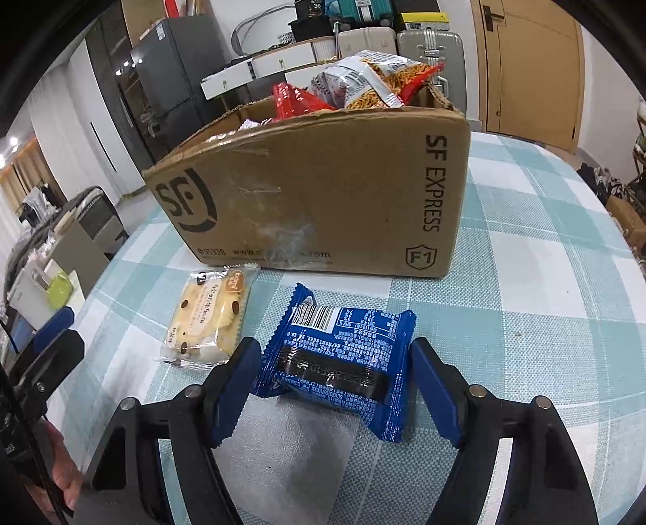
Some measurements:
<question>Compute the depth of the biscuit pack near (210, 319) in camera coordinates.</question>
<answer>0.155 meters</answer>
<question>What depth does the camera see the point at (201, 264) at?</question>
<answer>0.229 meters</answer>
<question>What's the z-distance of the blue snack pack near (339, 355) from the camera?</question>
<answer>0.114 meters</answer>
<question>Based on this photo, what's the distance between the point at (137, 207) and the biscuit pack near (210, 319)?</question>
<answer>2.992 meters</answer>
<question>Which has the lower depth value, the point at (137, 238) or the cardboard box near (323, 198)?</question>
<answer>The cardboard box near (323, 198)</answer>
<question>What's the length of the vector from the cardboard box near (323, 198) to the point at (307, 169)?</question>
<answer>0.020 meters</answer>
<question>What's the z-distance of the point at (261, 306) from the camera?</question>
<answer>0.181 meters</answer>
